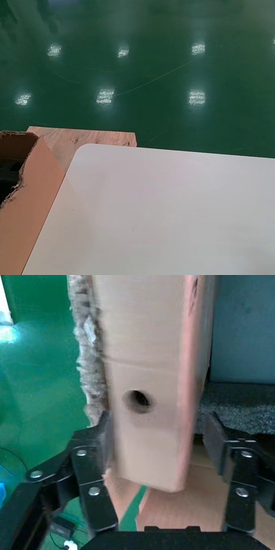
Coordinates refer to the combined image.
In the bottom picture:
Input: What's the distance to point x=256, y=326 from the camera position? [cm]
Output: 32.0
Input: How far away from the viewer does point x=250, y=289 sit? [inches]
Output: 12.0
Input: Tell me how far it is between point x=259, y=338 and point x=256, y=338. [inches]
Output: 0.1
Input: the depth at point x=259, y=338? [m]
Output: 0.324
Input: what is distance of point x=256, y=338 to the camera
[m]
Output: 0.325
